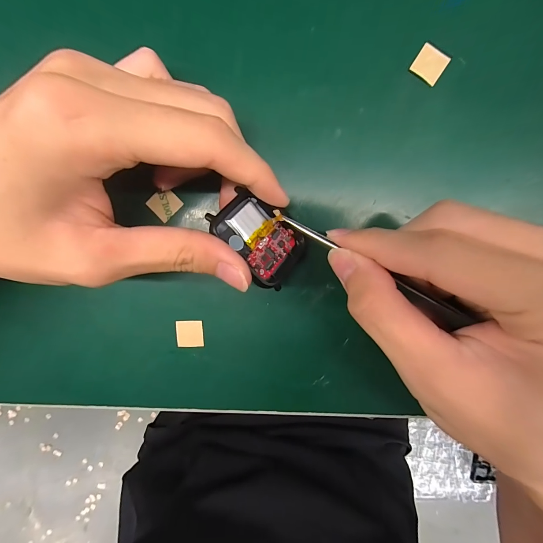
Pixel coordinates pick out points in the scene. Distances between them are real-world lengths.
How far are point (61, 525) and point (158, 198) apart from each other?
4.812 feet

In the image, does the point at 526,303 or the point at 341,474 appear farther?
the point at 341,474

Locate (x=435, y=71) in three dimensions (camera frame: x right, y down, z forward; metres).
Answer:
(0.083, -0.102, 0.144)

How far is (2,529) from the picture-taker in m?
1.048

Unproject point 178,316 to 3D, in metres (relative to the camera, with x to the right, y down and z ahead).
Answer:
(-0.054, 0.026, 0.164)

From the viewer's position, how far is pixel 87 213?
0.109 meters

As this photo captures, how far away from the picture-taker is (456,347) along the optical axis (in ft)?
0.350

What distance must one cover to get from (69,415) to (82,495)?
11.17 inches

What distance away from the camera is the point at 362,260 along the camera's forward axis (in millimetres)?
123

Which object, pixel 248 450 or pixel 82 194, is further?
pixel 248 450

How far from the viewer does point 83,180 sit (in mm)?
97

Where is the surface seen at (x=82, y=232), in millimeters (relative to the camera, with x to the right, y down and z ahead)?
(-72, -15, 108)

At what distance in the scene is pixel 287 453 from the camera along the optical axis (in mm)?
338

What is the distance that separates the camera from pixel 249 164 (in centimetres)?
11.8

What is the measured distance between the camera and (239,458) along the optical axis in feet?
1.067

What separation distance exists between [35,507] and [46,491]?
0.085m

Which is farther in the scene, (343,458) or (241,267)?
(343,458)

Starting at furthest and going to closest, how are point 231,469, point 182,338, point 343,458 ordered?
1. point 343,458
2. point 231,469
3. point 182,338

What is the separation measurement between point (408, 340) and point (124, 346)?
15.4cm

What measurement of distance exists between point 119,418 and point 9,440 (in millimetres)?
418

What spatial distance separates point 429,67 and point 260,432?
0.382 m

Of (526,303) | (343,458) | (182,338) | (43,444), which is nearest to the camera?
(526,303)

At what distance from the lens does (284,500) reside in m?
0.298
